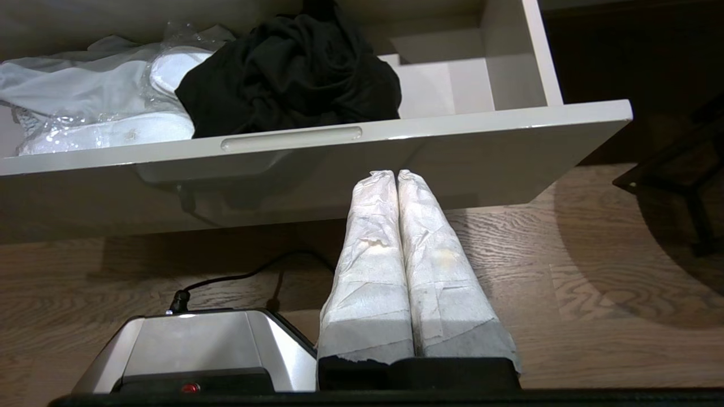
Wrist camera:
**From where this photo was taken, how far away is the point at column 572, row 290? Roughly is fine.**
82 cm

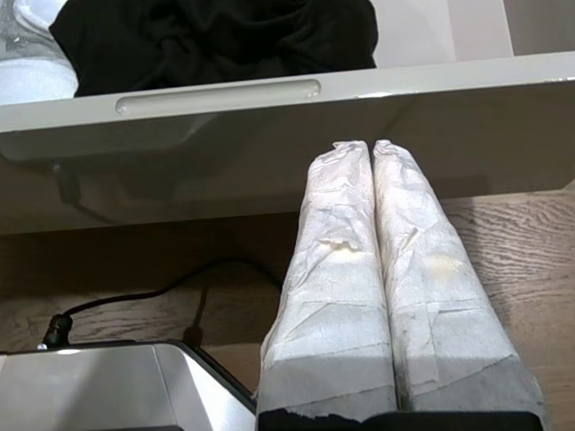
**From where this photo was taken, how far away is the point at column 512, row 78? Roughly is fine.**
29 cm

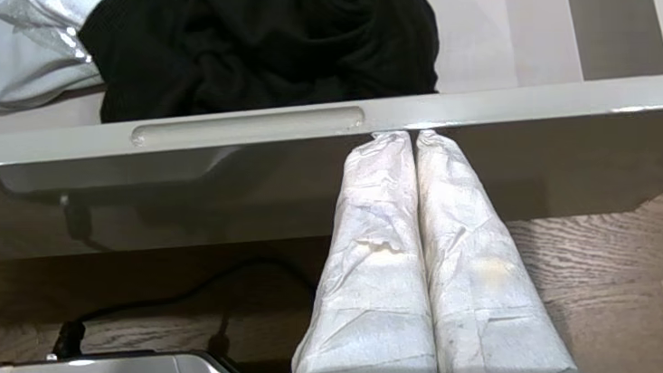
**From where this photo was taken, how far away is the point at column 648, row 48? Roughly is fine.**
37 cm

